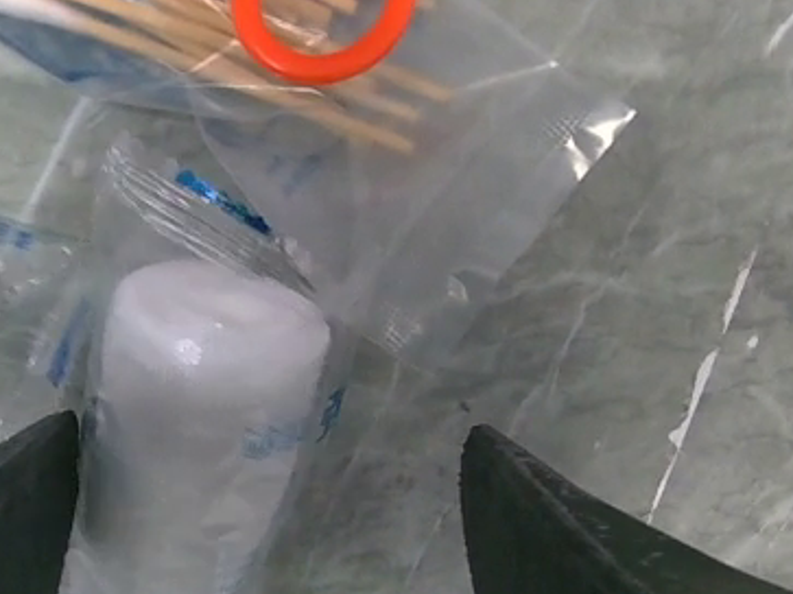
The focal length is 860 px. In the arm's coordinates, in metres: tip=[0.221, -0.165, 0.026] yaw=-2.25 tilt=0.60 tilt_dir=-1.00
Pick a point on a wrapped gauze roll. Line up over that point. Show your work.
Wrapped gauze roll: pixel (202, 440)
Where the gripper would land: (269, 436)
Error right in the image: about -0.013 m
Error up in the image: about 0.011 m
Image right, in the arm's axes = (cos(yaw), sin(yaw)) = (cos(-2.25), sin(-2.25)) = (-0.628, -0.778)
Image up, in the arm's axes = (-sin(yaw), cos(yaw)) = (0.778, -0.628)
Move = error right * image right + error up * image up = -0.013 * (-0.628, -0.778) + 0.011 * (0.778, -0.628) = (0.017, 0.003) m
Target = tip + move = (0.221, -0.165) + (0.017, 0.003) = (0.238, -0.162) m
Distance to move = sqrt(0.017^2 + 0.003^2) = 0.017 m
Lined up already (within 0.02 m)? 0.017 < 0.02, so yes
